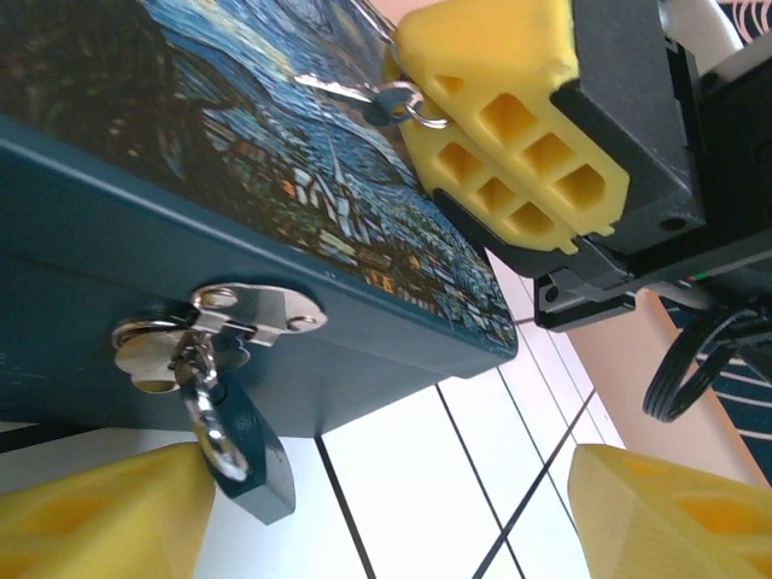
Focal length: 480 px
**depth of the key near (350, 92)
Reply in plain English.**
About 4 inches.

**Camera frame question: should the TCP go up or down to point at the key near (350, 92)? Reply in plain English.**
Up.

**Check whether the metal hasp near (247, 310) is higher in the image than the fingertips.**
Yes.

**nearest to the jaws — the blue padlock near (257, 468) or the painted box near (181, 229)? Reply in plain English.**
My pick is the blue padlock.

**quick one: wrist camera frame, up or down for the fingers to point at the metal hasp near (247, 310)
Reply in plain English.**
Should be up.

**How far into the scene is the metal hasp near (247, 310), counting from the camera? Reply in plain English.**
It's roughly 3 inches from the lens.

